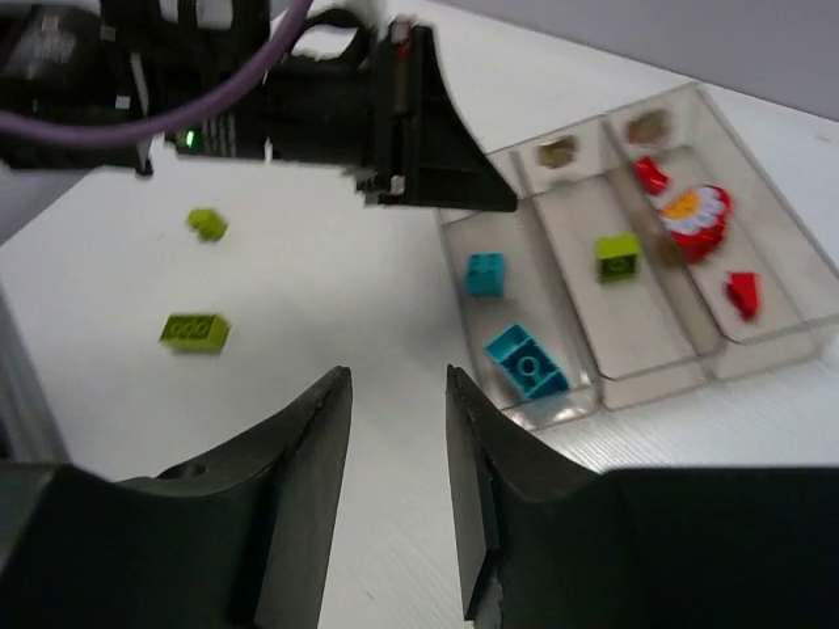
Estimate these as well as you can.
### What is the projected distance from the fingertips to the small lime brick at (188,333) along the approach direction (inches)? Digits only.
9.2

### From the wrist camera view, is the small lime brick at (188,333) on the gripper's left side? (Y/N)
Y

